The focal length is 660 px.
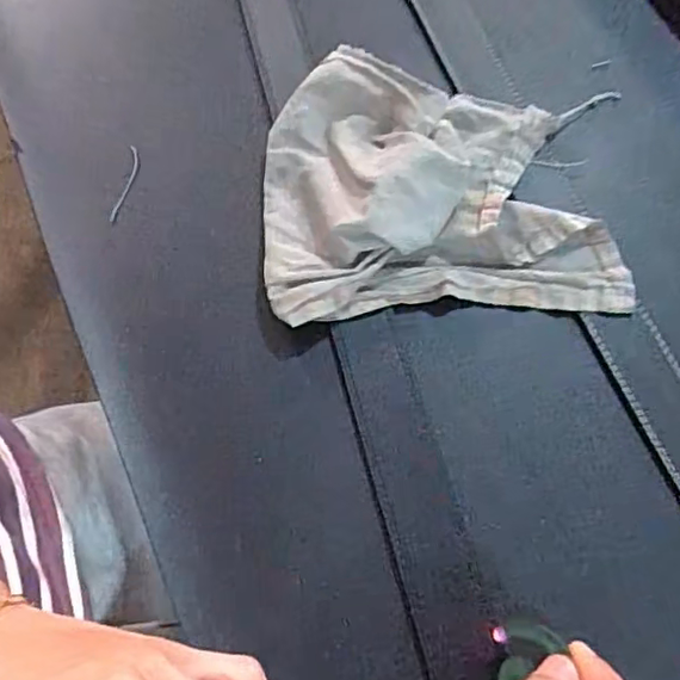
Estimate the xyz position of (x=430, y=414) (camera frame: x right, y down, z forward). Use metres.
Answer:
(0.046, 0.038, 0.340)

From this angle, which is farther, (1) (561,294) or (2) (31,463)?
(2) (31,463)

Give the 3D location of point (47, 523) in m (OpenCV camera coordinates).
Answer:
(-0.164, 0.103, 0.373)

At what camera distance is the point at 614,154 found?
0.375 metres

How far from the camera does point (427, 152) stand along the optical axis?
0.335 meters

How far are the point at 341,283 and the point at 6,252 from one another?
123.8 centimetres

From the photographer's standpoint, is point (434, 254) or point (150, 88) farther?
point (150, 88)

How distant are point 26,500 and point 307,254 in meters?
0.211

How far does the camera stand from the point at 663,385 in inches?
12.62

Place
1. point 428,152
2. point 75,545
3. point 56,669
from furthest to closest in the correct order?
1. point 75,545
2. point 428,152
3. point 56,669

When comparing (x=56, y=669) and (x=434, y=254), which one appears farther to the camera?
(x=434, y=254)

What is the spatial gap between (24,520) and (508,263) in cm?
29.7

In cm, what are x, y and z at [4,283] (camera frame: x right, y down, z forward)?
(-68.6, -11.6, 135.7)

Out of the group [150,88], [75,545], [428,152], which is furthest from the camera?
[150,88]

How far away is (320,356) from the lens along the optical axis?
342mm

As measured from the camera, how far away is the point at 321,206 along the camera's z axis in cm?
34.8

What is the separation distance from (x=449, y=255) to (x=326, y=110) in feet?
0.350

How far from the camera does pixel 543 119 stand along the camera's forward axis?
1.230 feet

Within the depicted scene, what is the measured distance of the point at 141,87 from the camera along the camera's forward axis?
16.41 inches

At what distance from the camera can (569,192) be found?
0.373 meters

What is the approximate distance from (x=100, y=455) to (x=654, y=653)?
0.318 meters

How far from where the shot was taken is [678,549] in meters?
0.298

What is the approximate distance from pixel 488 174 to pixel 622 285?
0.304ft
